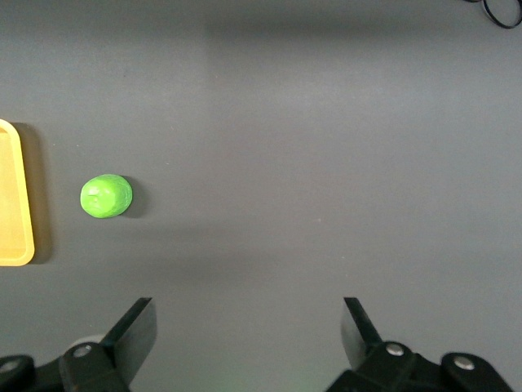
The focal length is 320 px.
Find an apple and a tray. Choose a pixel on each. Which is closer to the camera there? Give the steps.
Apple: at (105, 196), depth ≈ 51.6 cm
Tray: at (14, 196), depth ≈ 58.4 cm
Comparison: 51.6 < 58.4
Closer to the camera: apple
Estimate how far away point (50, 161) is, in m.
0.57
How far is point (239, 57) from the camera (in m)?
0.53
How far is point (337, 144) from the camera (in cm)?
55.7
